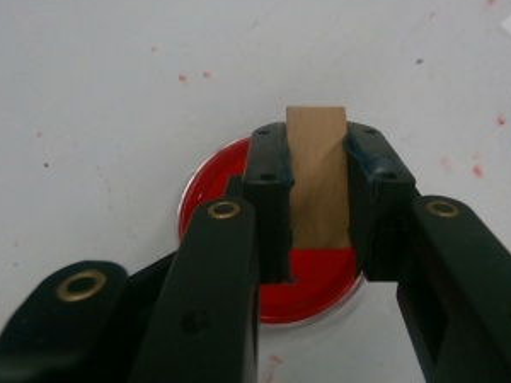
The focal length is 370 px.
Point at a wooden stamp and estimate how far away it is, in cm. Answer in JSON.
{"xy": [317, 174], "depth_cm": 10.3}
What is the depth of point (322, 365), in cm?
14.2
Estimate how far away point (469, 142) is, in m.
0.172
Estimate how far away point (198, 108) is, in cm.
17.6
